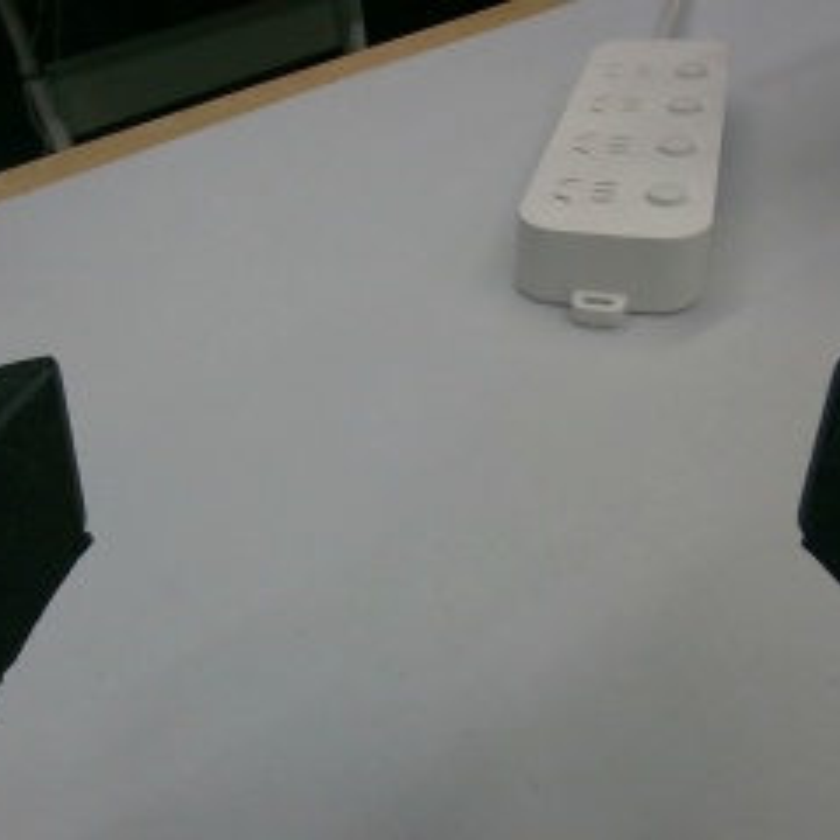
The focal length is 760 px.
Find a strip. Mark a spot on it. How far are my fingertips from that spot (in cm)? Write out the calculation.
Where the fingertips would meet: pixel (453, 433), depth ≈ 11.2 cm
Strip: pixel (624, 173), depth ≈ 29.5 cm
Ahead = object depth − fingertip depth = 29.5 − 11.2 = 18.3 cm
Right of the fingertips ≈ 8.3 cm
Down from the fingertips ≈ -9.8 cm
Total distance = √(ahead² + right² + down²) = √(18.3² + 8.3² + (-9.8)²) = 22.4 cm
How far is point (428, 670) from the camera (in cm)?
18.5
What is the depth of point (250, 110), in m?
0.512
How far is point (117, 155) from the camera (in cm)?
48.5
